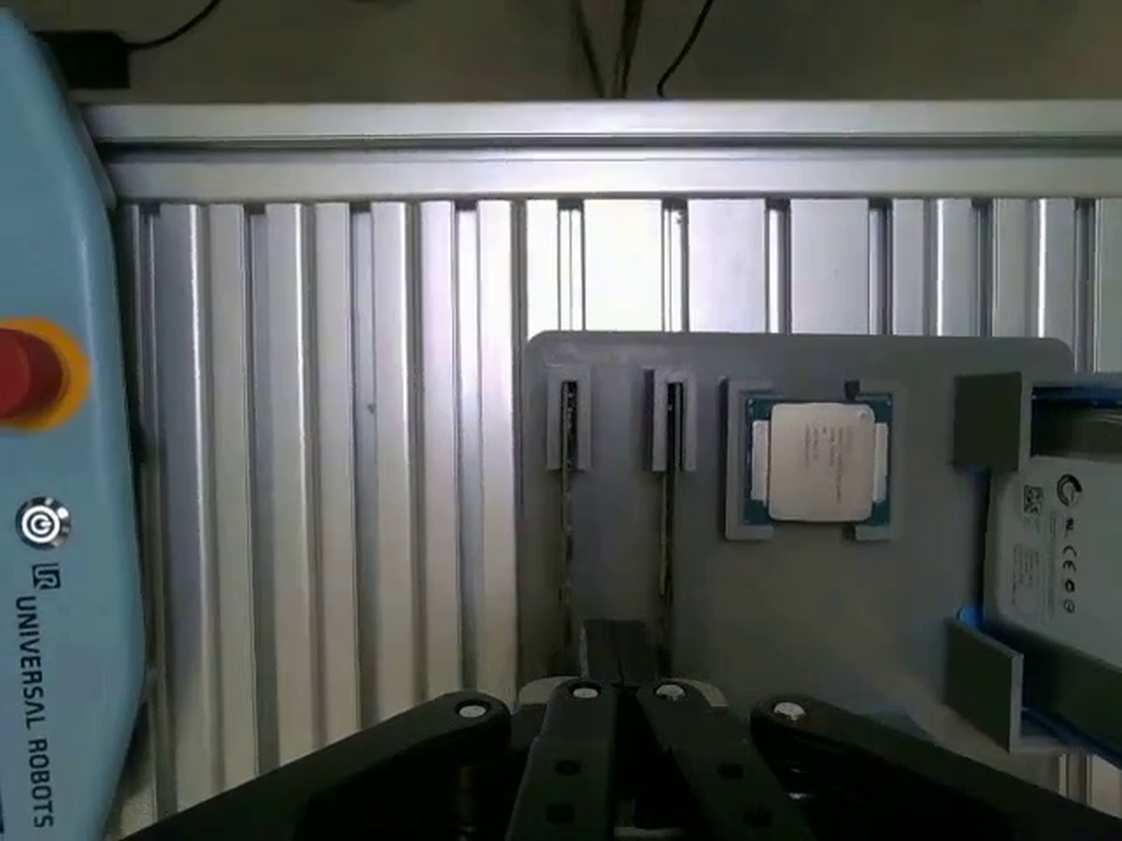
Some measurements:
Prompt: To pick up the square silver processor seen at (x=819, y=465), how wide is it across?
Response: about 48 millimeters

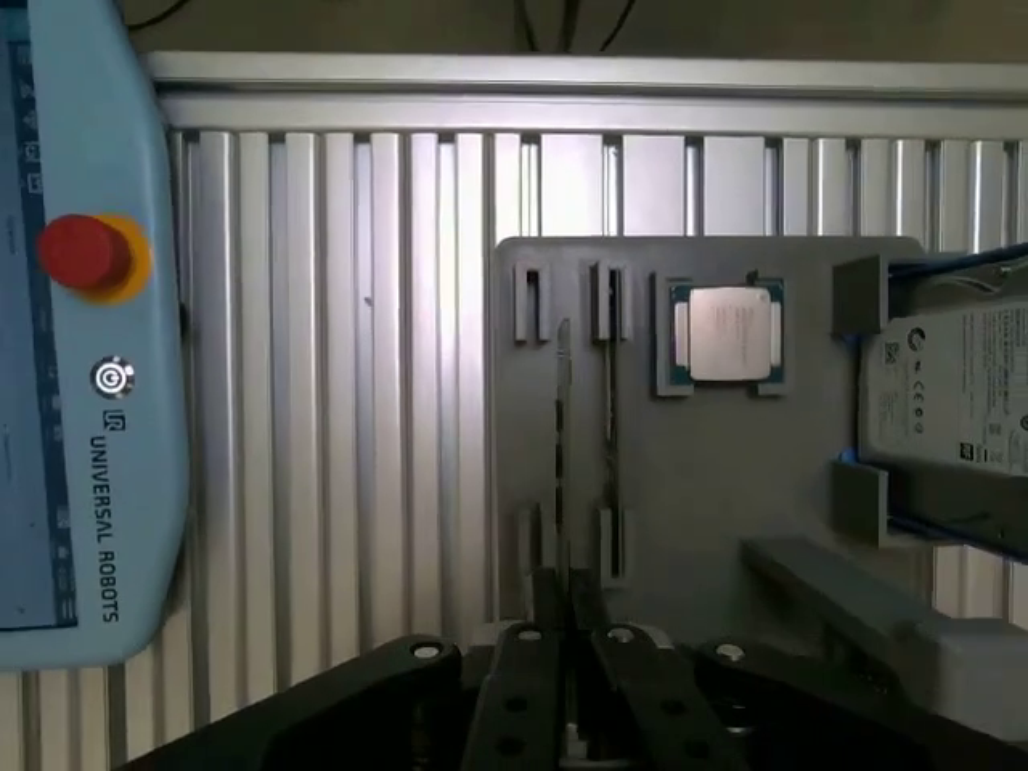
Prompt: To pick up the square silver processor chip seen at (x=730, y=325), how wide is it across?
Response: about 48 millimeters

